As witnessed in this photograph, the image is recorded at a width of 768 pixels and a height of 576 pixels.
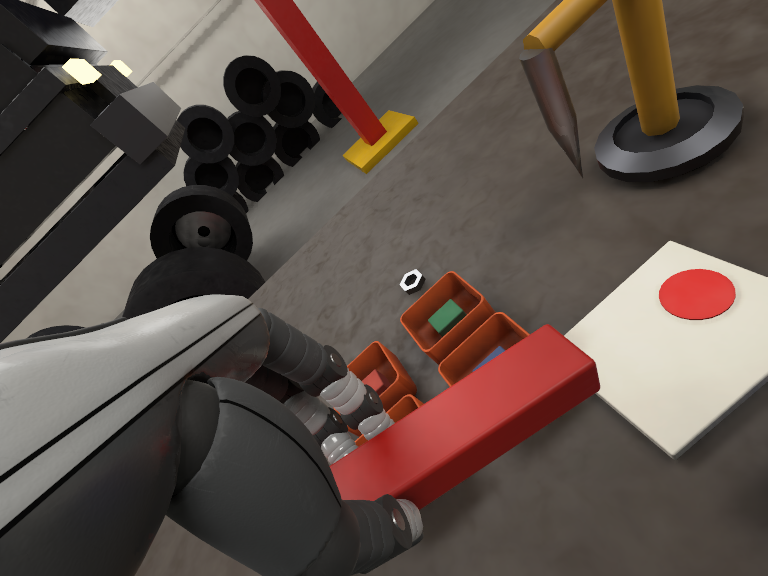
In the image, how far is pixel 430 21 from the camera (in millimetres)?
4709

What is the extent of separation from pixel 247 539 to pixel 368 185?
0.850 meters

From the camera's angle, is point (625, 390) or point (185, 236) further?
point (185, 236)

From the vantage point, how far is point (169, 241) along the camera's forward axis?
3.068 meters

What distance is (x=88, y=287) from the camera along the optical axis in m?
5.217

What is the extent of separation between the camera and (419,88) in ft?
11.992

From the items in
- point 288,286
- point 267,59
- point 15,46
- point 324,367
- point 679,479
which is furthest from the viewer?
point 267,59

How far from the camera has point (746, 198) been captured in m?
0.370

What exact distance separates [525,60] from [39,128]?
2.038 m

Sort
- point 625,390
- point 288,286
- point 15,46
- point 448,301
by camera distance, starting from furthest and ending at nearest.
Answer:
1. point 15,46
2. point 288,286
3. point 448,301
4. point 625,390

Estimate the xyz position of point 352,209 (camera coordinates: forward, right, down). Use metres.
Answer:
(0.857, -0.070, -0.174)

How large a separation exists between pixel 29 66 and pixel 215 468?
7.068 ft

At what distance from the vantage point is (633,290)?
370mm

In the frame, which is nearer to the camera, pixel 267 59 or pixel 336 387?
pixel 336 387

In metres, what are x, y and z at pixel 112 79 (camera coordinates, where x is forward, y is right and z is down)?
(2.025, -1.418, -1.089)

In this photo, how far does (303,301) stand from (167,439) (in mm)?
699

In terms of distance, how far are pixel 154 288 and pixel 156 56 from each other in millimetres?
3916

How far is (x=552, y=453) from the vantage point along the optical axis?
34.3cm

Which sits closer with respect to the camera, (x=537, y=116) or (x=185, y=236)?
(x=537, y=116)

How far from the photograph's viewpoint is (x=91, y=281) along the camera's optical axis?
17.048 ft

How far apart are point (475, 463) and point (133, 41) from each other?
18.563 feet

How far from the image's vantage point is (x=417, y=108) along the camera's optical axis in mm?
3409

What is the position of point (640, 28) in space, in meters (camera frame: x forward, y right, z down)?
(0.363, 0.240, -0.243)
